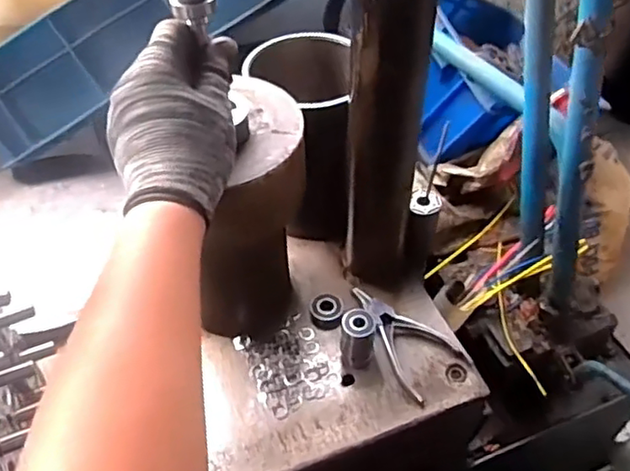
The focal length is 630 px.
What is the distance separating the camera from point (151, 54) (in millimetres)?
415

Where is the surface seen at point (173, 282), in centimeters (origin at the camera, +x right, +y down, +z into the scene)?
(-8.1, 2.7, 36.0)

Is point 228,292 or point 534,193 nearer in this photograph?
point 228,292

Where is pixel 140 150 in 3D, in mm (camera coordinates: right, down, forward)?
(-115, -56, 412)

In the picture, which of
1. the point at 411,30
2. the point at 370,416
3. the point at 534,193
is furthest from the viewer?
the point at 534,193

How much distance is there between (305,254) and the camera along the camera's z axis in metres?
0.700

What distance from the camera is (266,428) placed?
22.14 inches

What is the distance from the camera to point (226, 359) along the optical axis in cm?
60.9

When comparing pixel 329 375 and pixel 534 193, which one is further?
pixel 534 193

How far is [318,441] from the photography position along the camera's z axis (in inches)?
21.83

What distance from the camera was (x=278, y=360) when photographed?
0.607 meters

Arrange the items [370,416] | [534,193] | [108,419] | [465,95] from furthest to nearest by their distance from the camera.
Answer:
[465,95] → [534,193] → [370,416] → [108,419]

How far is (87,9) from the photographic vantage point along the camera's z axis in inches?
27.69

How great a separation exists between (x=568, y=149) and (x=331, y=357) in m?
0.298

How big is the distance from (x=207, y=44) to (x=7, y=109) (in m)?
0.395

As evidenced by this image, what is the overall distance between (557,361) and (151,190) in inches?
20.68

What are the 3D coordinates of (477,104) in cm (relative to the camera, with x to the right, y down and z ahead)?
(21.7, -17.4, 83.4)

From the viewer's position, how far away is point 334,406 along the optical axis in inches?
22.66

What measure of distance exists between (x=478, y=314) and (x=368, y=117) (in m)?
0.328

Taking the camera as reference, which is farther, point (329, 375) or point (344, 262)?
point (344, 262)

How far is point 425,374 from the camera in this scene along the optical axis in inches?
23.78

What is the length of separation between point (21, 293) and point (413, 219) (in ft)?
1.359

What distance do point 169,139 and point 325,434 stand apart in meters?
0.303
